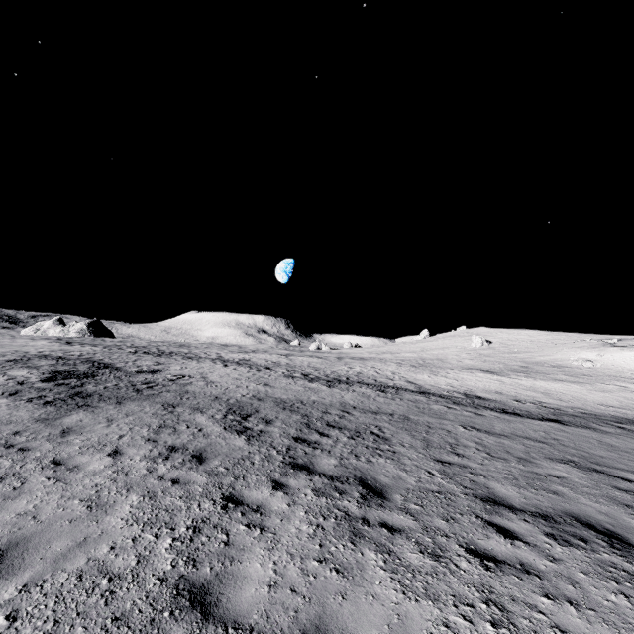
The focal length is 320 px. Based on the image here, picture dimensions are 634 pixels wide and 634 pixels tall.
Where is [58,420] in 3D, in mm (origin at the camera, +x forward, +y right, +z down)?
(9664, -7867, 3156)

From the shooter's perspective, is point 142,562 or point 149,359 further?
point 149,359

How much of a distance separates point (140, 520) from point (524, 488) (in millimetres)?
7924

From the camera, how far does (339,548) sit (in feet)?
15.2

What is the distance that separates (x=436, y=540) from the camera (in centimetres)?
501

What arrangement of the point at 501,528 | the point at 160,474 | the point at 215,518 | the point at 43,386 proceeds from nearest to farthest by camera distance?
1. the point at 215,518
2. the point at 501,528
3. the point at 160,474
4. the point at 43,386

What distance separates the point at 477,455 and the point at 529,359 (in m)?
42.5

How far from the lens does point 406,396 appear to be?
20500mm

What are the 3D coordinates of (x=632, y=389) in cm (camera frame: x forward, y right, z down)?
(2753, 2740, 632)

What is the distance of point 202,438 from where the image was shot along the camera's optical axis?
9.05m

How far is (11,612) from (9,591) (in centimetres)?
35

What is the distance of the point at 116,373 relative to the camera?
67.1ft

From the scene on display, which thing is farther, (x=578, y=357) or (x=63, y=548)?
(x=578, y=357)

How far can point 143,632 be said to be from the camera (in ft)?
10.2

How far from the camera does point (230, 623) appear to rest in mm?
3271

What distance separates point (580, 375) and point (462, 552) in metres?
38.1

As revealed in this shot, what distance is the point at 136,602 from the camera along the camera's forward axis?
135 inches

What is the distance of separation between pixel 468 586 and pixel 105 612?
166 inches

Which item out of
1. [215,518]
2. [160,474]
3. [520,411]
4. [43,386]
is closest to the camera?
[215,518]

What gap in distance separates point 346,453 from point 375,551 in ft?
13.6

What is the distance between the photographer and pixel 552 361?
41.2 m

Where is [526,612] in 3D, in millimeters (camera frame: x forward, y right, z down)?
(3715, 2455, 3465)

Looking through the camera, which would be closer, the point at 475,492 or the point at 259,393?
the point at 475,492
